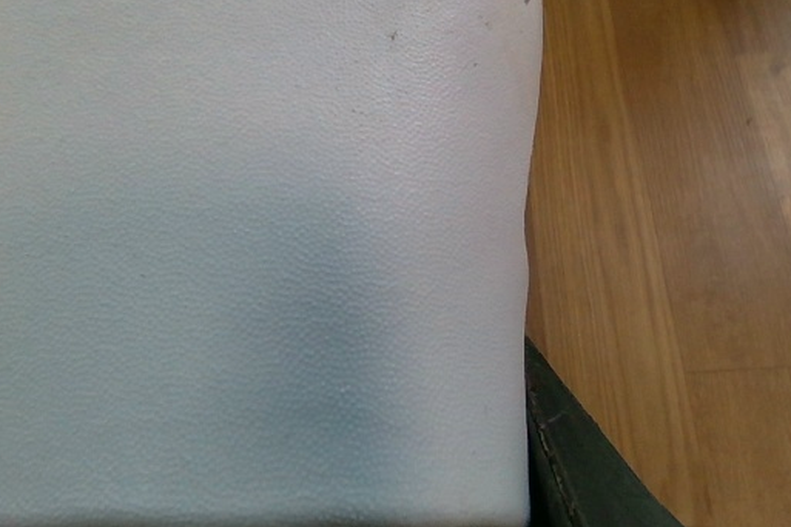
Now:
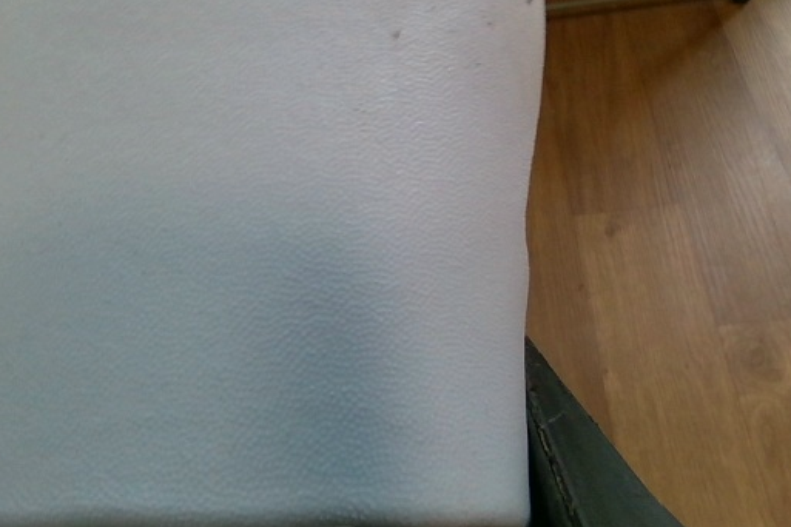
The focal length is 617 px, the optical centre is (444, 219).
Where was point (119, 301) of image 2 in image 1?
moved
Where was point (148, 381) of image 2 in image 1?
moved
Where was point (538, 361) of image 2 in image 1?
on the gripper
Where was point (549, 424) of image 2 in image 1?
on the gripper
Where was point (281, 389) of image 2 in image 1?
moved
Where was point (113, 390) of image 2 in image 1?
moved
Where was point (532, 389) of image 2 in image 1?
on the gripper
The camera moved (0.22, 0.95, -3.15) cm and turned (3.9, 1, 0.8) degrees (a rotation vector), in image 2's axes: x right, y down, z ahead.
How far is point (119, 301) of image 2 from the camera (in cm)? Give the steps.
Same point in image 1: it moved, so can't triangulate
Estimated depth ≈ 6.2 cm
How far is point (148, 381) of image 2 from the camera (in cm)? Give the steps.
Same point in image 1: it moved, so can't triangulate
Estimated depth ≈ 6.1 cm
